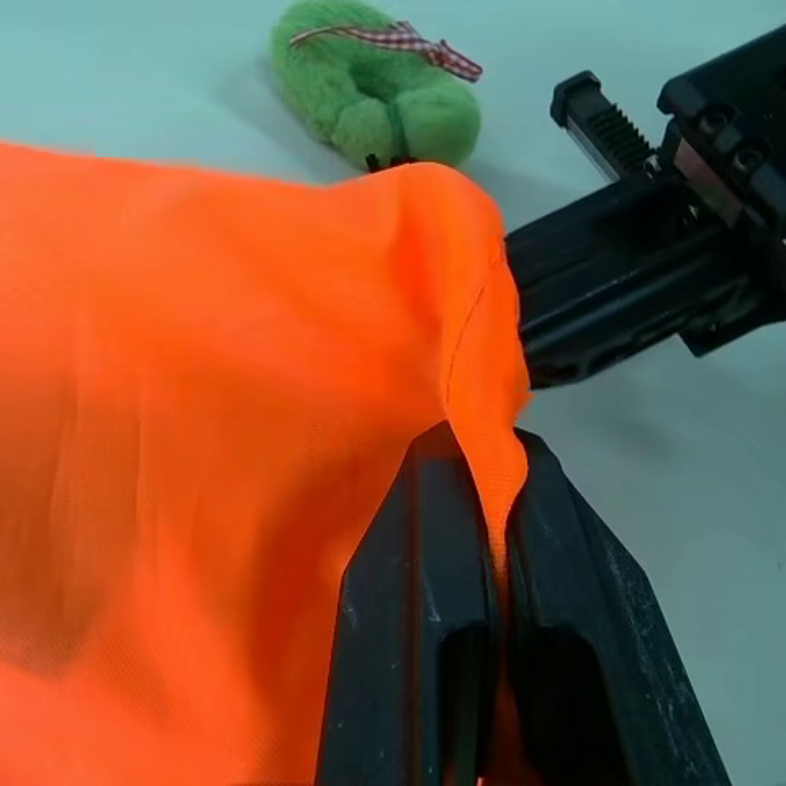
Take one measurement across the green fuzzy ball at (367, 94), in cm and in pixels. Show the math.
True span ≈ 4.3 cm
Edges: (325, 142), (405, 52)
Span in pixels = √((405 - 325)² + (142 - 52)²) = 120 px
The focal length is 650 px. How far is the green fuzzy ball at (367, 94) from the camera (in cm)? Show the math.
Distance = focal length × true span / span in pixels = 650 × 4.3 / 120 = 23.3 cm
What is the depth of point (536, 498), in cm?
7.1
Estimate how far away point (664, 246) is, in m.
0.131
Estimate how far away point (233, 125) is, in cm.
21.9
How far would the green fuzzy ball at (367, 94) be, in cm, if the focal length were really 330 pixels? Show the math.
Distance = focal length × true span / span in pixels = 330 × 4.3 / 120 = 11.8 cm
